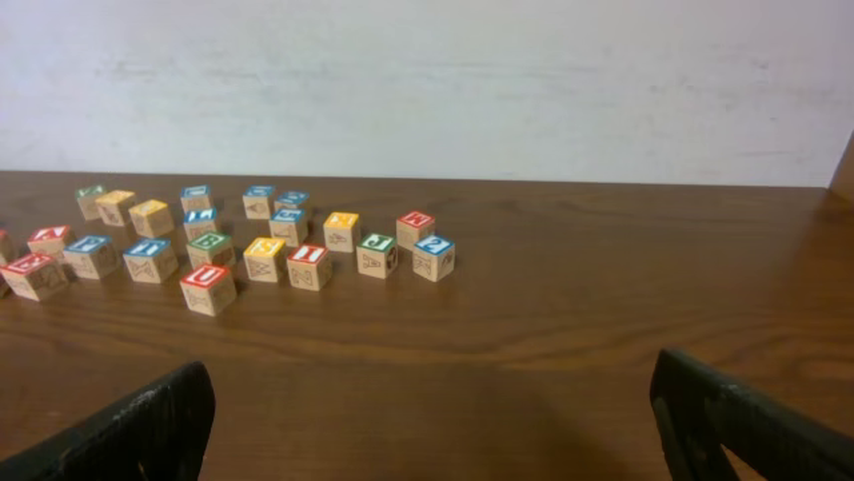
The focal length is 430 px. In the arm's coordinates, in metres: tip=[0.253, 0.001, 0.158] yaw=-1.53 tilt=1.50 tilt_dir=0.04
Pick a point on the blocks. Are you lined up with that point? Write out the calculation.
Blocks: at (207, 283)
Where the gripper would land if lowered vertically: below the picture
Offset right in the picture ≈ -0.179 m
Offset up in the picture ≈ 0.226 m
Picture right, in the arm's axes = (cos(yaw), sin(yaw)) = (cos(-1.53), sin(-1.53)) = (0.041, -0.999)
Picture up, in the arm's axes = (-sin(yaw), cos(yaw)) = (0.999, 0.041)
Move = offset right × picture right + offset up × picture up = -0.179 × (0.041, -0.999) + 0.226 × (0.999, 0.041) = (0.218, 0.188) m
New position = tip + move = (0.253, 0.001) + (0.218, 0.188) = (0.471, 0.189) m
Length of the move = √(0.218² + 0.188²) = 0.288 m
Lined up (within 0.02 m)? 0.288 ≥ 0.02, so no
